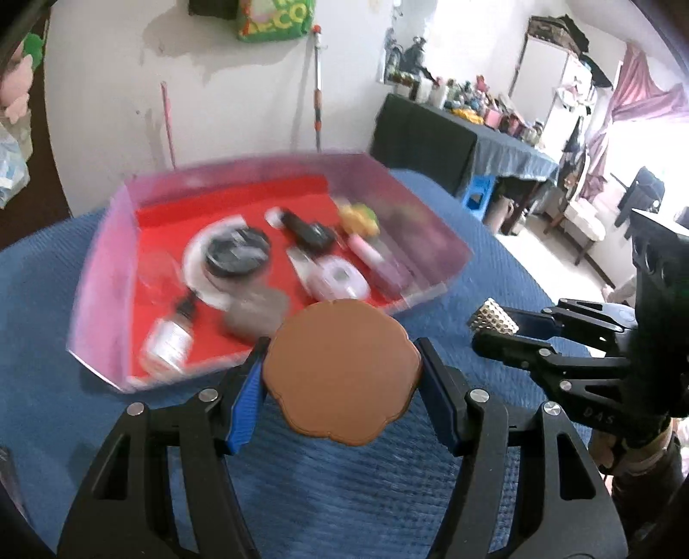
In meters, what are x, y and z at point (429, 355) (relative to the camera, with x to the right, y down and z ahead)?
(0.037, 0.034, 0.105)

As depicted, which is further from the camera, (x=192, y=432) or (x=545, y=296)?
(x=545, y=296)

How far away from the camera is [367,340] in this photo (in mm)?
110

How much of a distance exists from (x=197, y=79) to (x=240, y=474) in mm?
1324

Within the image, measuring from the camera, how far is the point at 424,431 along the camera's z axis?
168mm

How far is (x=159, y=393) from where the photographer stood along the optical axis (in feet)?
0.50

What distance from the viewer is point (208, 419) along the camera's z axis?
2.58 inches

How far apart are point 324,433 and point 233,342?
0.13m

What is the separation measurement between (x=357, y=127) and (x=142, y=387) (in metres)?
1.56

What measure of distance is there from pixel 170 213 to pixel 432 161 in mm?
1155

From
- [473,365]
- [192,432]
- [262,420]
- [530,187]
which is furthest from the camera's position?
[530,187]

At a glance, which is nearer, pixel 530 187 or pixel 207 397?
pixel 207 397

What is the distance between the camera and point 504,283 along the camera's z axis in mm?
301

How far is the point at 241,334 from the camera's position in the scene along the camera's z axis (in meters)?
0.19

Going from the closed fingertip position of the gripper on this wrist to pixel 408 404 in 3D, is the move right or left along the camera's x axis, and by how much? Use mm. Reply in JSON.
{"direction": "right", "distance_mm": 26}

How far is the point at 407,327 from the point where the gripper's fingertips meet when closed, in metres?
0.12

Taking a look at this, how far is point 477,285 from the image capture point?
0.29m

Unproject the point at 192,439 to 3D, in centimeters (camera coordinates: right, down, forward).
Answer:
(-4.2, 4.6, 5.5)

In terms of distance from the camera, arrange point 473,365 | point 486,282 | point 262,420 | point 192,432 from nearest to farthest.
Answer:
1. point 192,432
2. point 262,420
3. point 473,365
4. point 486,282

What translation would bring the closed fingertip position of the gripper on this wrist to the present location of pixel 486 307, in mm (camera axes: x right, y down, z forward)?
(96, -13, 26)

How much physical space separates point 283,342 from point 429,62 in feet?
5.83

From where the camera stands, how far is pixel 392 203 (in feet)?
0.99

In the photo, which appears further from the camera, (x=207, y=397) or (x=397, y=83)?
(x=397, y=83)

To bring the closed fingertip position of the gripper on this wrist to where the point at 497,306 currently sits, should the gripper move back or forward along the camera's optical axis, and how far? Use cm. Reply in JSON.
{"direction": "forward", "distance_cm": 2.7}

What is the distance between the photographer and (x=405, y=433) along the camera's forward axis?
0.546 feet

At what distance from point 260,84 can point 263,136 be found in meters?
0.28

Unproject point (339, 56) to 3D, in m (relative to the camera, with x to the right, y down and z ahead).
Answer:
(-0.011, -1.085, 0.987)
